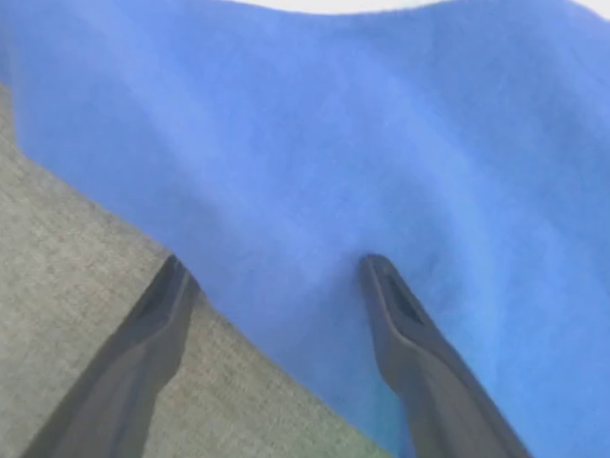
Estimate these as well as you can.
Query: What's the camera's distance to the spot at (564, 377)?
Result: 4.2in.
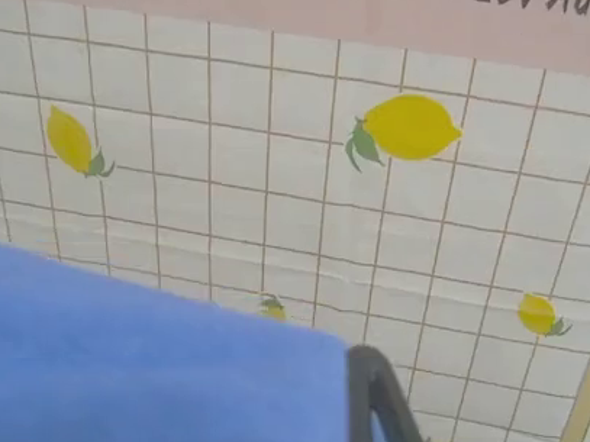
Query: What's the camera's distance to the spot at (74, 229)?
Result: 26.2in.
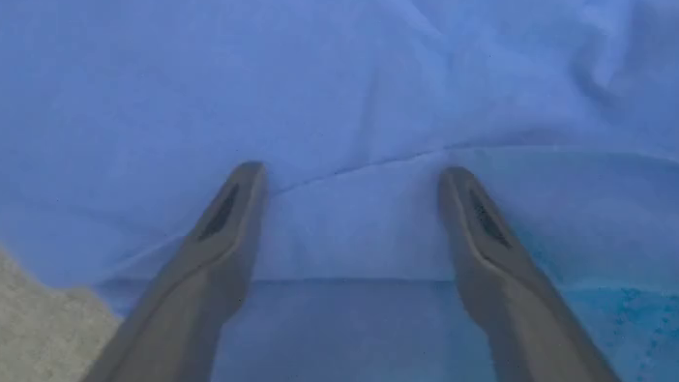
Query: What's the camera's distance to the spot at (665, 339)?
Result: 3.9in.
